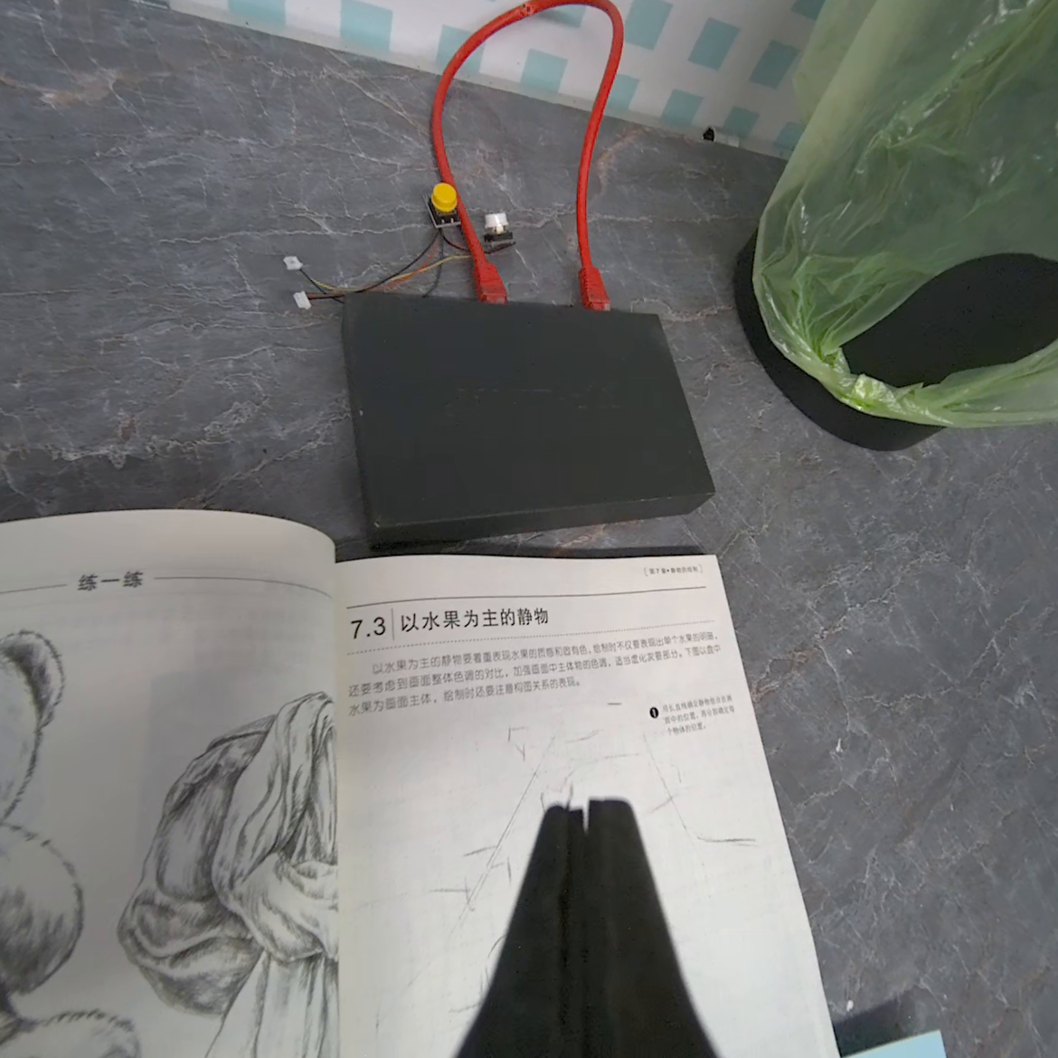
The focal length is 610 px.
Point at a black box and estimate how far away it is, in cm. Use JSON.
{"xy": [519, 408], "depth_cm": 27.0}
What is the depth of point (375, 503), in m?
0.228
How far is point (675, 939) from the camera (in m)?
0.221
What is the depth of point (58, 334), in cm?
23.0
